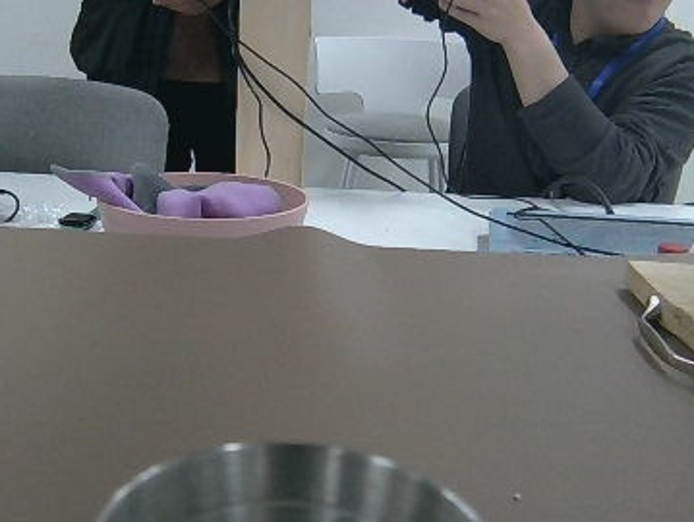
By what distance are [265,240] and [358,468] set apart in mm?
527

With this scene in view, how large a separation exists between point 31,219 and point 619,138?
81.9cm

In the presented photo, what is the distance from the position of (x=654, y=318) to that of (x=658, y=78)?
3.127 ft

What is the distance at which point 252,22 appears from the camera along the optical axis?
1.19 m

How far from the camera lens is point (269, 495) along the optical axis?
0.12 metres

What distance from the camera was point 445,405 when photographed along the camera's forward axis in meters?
0.41

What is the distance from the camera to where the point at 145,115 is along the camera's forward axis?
1337mm

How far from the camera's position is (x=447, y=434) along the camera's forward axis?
387 mm

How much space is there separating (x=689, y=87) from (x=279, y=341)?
3.571 feet

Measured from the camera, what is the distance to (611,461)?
374mm

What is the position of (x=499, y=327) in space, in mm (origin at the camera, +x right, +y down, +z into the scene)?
(86, 38, 518)

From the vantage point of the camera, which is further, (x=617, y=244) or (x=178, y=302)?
(x=617, y=244)

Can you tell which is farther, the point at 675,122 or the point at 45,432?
the point at 675,122

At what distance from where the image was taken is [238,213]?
2.567 ft

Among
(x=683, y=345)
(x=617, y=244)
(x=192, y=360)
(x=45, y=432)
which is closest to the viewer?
(x=45, y=432)

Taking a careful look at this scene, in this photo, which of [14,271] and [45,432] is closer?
[45,432]

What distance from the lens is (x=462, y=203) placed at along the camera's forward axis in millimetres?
1288

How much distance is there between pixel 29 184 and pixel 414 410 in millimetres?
991

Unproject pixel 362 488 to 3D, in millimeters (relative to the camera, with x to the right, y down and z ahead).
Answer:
(2, 31, 123)

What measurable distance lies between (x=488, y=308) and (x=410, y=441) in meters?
0.18

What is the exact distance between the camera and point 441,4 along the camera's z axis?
50.86 inches

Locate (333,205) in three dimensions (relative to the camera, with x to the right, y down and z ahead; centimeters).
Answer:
(-1.9, -7.6, 124.5)

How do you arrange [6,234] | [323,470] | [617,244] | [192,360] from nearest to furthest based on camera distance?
[323,470] → [192,360] → [6,234] → [617,244]
